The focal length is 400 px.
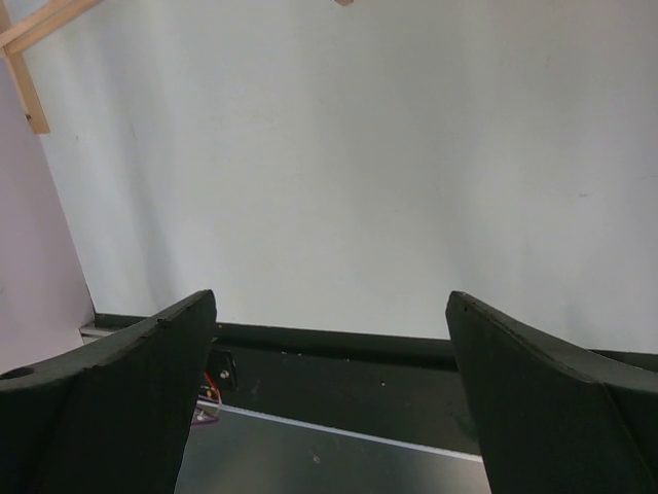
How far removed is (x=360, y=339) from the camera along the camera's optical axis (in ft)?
1.78

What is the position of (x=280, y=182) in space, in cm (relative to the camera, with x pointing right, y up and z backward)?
(-7.0, 8.7, -52.5)

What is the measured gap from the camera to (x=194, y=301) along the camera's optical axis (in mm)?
131

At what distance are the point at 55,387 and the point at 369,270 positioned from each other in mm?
448

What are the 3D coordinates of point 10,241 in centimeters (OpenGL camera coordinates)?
(-59.6, 1.6, -73.4)

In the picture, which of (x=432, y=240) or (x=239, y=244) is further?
(x=239, y=244)

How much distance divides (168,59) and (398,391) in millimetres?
549

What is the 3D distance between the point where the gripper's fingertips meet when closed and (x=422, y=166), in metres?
0.32

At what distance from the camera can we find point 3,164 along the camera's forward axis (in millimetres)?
724

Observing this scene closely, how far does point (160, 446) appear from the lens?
0.10 m

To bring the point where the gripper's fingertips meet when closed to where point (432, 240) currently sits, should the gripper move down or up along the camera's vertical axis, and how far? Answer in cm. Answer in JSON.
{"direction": "up", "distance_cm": 2.8}

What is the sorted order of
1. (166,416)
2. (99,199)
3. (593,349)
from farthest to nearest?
(99,199), (593,349), (166,416)

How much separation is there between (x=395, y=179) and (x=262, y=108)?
0.634ft

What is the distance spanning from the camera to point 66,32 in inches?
24.26

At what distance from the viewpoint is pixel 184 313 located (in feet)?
0.39

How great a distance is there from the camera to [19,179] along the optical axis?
74.4 cm

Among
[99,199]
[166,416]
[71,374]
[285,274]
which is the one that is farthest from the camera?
[99,199]

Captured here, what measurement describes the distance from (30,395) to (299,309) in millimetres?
515

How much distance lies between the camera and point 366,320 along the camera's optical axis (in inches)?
20.77

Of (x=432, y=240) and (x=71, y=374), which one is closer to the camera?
(x=71, y=374)

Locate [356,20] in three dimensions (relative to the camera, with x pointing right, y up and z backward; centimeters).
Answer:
(2.4, 24.5, -42.6)

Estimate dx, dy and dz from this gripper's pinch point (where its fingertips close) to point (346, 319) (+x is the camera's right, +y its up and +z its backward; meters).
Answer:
(0.019, -0.076, -0.391)

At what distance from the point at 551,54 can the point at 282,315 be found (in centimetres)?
44.8

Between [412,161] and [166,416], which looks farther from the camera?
[412,161]

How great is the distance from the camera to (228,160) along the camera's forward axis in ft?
1.81

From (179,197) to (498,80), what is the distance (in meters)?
0.46

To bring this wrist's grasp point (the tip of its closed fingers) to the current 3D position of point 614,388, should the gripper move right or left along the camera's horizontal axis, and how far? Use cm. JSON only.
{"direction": "right", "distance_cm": 4.5}
